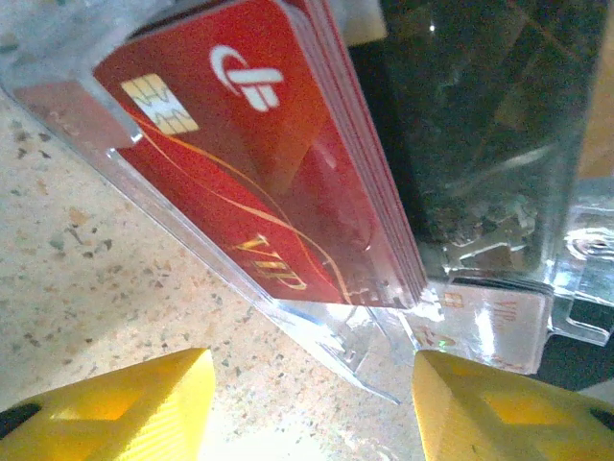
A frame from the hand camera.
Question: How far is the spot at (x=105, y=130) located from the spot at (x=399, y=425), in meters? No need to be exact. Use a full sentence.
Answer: A straight line from the spot at (x=105, y=130) to the spot at (x=399, y=425) would be 0.33 meters long.

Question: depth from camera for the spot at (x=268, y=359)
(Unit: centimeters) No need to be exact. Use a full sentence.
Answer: The z-distance from the camera to the spot at (x=268, y=359) is 15 centimeters.

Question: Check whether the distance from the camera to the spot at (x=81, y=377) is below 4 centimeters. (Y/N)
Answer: N

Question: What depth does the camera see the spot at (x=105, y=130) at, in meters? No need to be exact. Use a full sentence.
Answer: The spot at (x=105, y=130) has a depth from the camera of 0.07 meters.

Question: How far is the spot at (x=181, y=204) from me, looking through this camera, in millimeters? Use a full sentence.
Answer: The distance between the lens and the spot at (x=181, y=204) is 79 millimeters.

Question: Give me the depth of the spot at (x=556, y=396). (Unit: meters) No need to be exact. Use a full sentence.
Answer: The distance between the lens and the spot at (x=556, y=396) is 0.07 meters.

